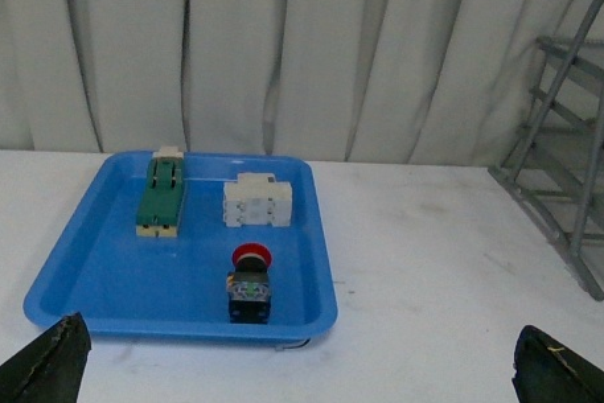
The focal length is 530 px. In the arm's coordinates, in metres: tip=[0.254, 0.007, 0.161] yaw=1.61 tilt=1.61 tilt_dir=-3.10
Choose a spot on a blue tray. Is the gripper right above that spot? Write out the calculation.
Blue tray: pixel (135, 287)
Where the gripper would land: below the picture
Error right in the picture: about -0.106 m
Error up in the picture: about 0.332 m
Picture right, in the arm's axes = (cos(yaw), sin(yaw)) = (cos(1.61), sin(1.61)) = (-0.039, 0.999)
Picture up, in the arm's axes = (-sin(yaw), cos(yaw)) = (-0.999, -0.039)
Move = error right * picture right + error up * picture up = -0.106 * (-0.039, 0.999) + 0.332 * (-0.999, -0.039) = (-0.328, -0.119) m
Target = tip + move = (0.254, 0.007) + (-0.328, -0.119) = (-0.074, -0.112) m
Length of the move = sqrt((-0.328)^2 + (-0.119)^2) = 0.349 m
Lined up (within 0.02 m)? 0.349 >= 0.02, so no
